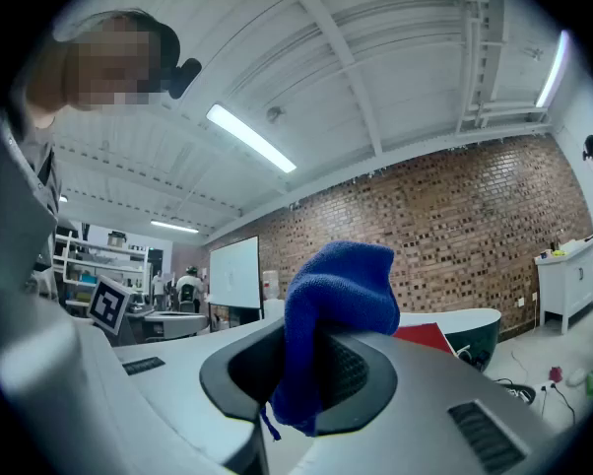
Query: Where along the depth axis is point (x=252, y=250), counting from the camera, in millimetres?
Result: 2076 millimetres
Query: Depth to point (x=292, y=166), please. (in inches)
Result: 79.7 inches
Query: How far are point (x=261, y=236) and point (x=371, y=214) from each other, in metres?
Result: 2.286 metres
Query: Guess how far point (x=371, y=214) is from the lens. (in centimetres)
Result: 203.1 centimetres
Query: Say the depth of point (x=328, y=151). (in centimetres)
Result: 233.7 centimetres
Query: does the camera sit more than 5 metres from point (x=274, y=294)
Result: Nope
